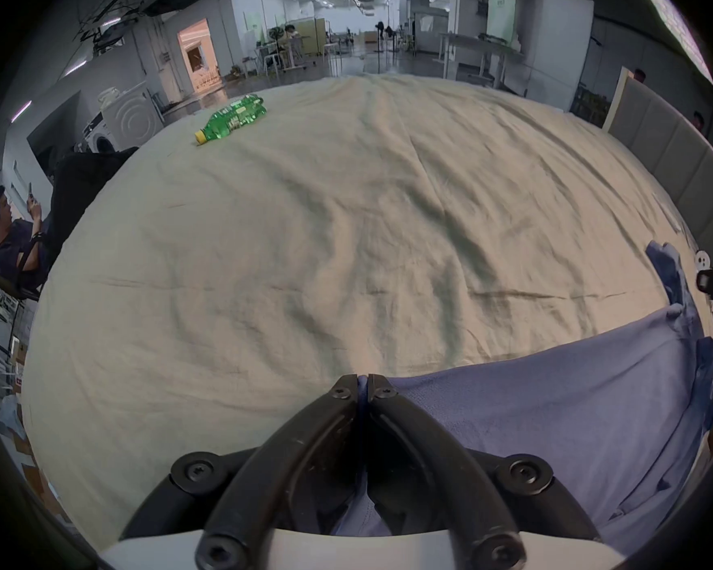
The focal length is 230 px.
> Between point 400,358 and point 443,265, which is nearer the lens?
A. point 400,358
B. point 443,265
A.
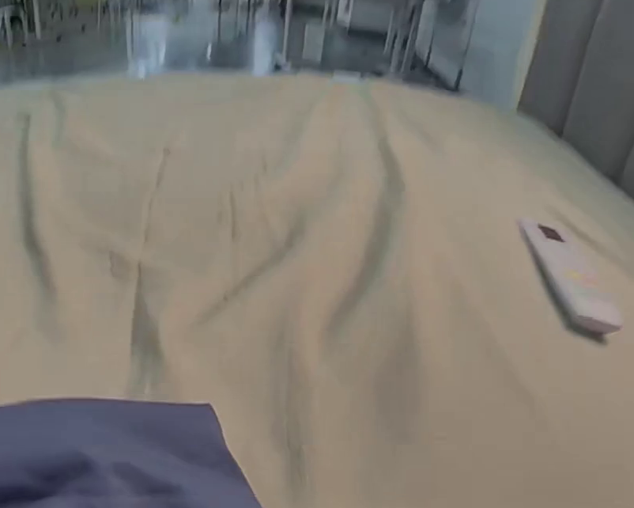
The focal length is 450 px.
> Between point 43,165 and point 445,154, which is nearer the lens?
A. point 43,165
B. point 445,154
A.
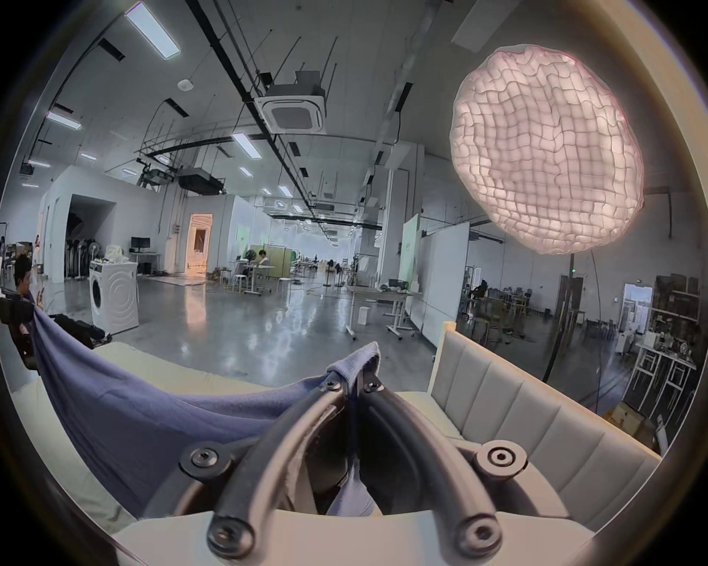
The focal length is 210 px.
> Between point 436,238 and point 270,160, which is nearer the lens?
A. point 270,160
B. point 436,238
B.
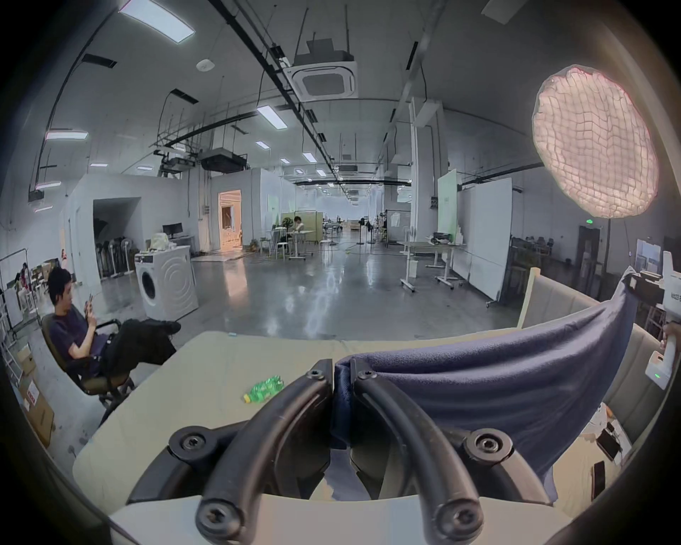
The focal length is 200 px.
> Between point 425,201 and the washing machine at 166,285, which is nearer the lens?
A. the washing machine at 166,285
B. point 425,201
A.
